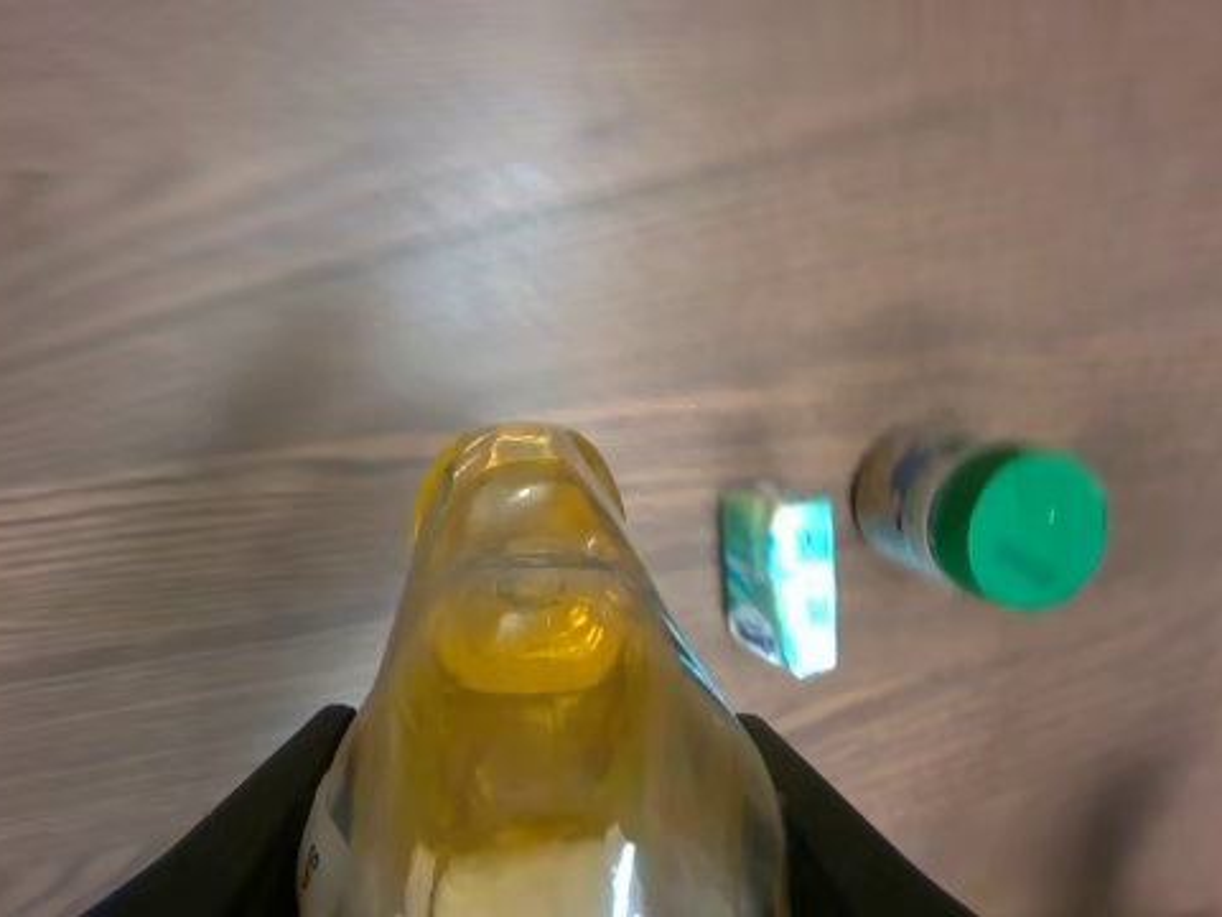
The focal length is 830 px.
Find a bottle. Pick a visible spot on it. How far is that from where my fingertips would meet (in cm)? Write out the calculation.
Where the fingertips would meet: at (532, 754), depth ≈ 9.5 cm
Bottle: at (981, 510), depth ≈ 32.4 cm
Ahead = object depth − fingertip depth = 32.4 − 9.5 = 22.9 cm
Right of the fingertips ≈ 17.4 cm
Down from the fingertips ≈ -1.4 cm
Straight-line distance = √(ahead² + right² + down²) = √(22.9² + 17.4² + (-1.4)²) = 28.8 cm
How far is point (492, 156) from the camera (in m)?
0.352
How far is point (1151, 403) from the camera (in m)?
0.432
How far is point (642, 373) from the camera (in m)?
0.377
